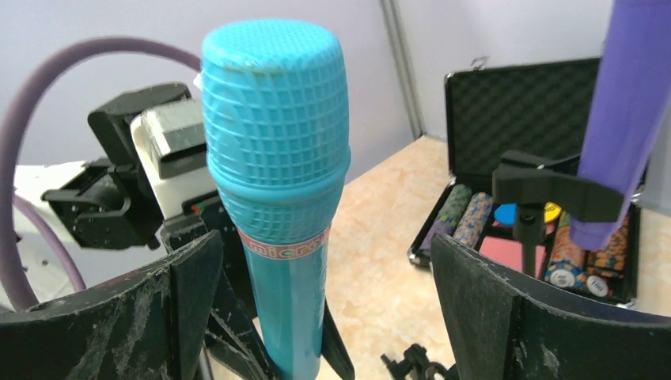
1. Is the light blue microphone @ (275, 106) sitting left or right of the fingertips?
From what I can see, left.
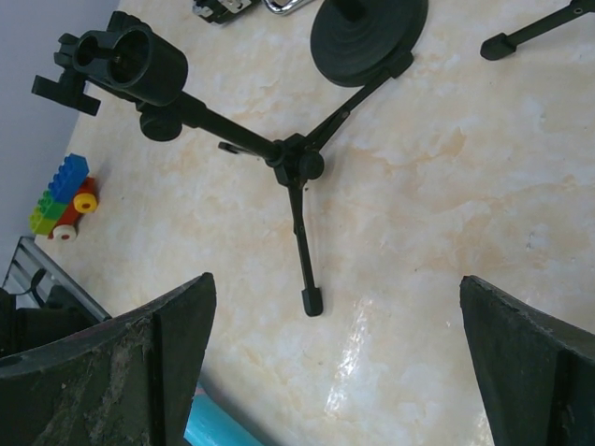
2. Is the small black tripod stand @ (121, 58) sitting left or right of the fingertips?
From what I can see, left.
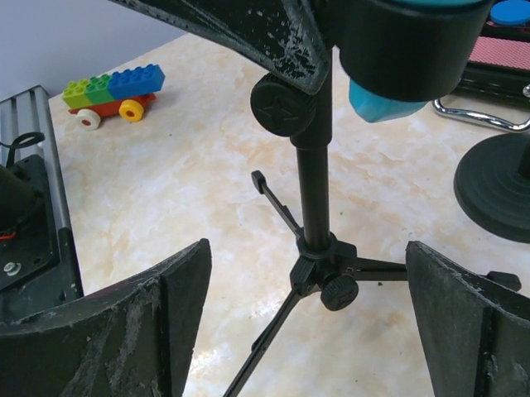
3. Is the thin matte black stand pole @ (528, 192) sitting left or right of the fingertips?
From what I can see, right.
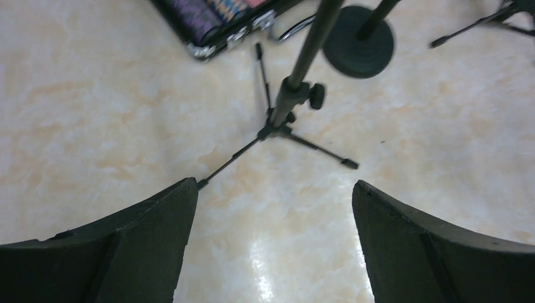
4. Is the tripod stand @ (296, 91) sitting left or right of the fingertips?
From what I can see, right.
